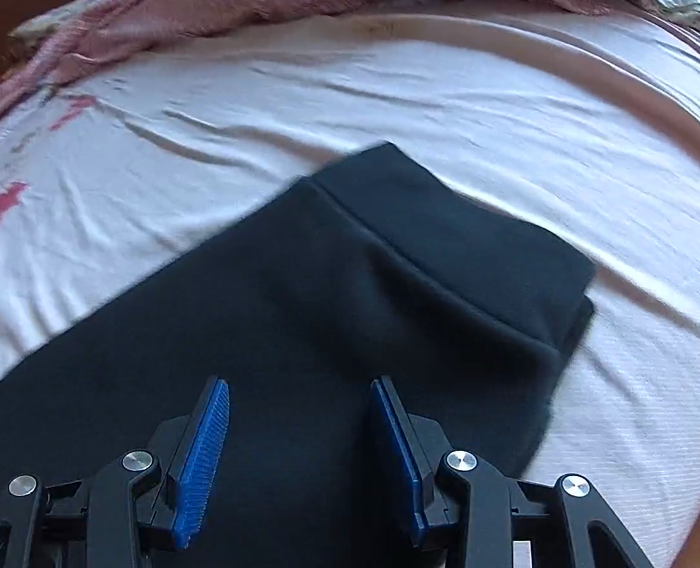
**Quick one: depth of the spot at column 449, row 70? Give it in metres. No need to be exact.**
The camera is 0.26 meters from the spot at column 449, row 70.

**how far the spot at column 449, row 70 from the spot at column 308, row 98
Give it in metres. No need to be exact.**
Best guess: 0.11 meters.

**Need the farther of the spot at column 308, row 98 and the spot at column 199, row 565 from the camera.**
I think the spot at column 308, row 98.

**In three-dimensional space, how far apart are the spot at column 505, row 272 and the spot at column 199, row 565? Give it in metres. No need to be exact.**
Roughly 0.15 meters in a straight line.

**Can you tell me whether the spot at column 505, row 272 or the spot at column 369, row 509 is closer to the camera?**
It's the spot at column 369, row 509.

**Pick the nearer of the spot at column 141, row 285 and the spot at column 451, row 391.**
The spot at column 451, row 391, I think.

